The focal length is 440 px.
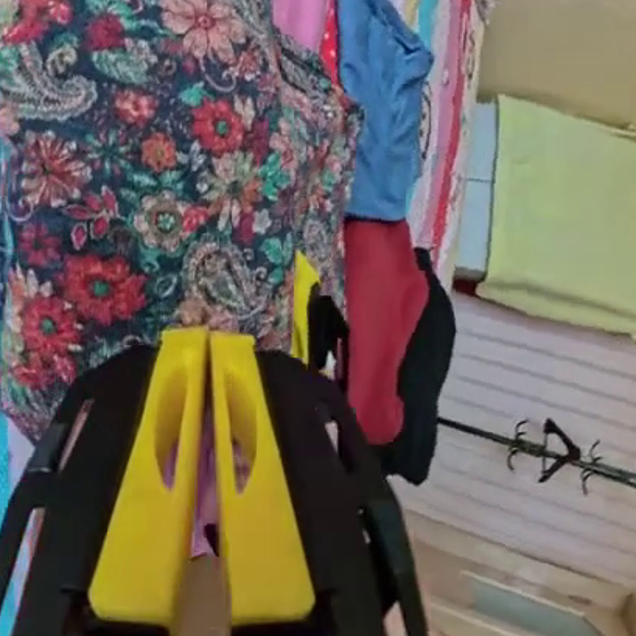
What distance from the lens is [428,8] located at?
64.8cm

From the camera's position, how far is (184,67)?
0.13 meters

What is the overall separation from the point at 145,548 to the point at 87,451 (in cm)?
2.5

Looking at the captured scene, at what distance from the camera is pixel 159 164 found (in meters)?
0.13

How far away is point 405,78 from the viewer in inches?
18.97

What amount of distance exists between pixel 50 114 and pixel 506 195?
70.65 inches

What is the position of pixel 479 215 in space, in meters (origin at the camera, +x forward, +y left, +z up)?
(1.669, -0.637, 0.394)

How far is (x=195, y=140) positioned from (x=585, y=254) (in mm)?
1861

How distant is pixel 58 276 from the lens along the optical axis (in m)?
0.12

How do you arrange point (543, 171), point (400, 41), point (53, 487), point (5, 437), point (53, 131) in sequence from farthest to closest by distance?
1. point (543, 171)
2. point (400, 41)
3. point (5, 437)
4. point (53, 131)
5. point (53, 487)

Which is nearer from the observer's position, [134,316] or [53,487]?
[53,487]

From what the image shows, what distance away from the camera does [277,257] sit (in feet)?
0.58

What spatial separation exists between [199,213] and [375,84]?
0.36m

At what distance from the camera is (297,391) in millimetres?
102

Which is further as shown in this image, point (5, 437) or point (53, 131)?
point (5, 437)

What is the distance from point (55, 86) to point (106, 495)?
117 millimetres

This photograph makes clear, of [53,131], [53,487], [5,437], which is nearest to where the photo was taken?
[53,487]

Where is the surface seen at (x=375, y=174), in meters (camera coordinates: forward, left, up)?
(0.463, -0.065, 0.151)

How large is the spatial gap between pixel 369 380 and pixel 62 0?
42.7 cm

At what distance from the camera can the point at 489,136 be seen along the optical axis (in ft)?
5.37

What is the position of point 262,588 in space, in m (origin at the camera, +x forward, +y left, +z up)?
(0.061, 0.007, -0.042)

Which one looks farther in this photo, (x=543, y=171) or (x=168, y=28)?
(x=543, y=171)

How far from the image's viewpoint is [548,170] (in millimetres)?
1609
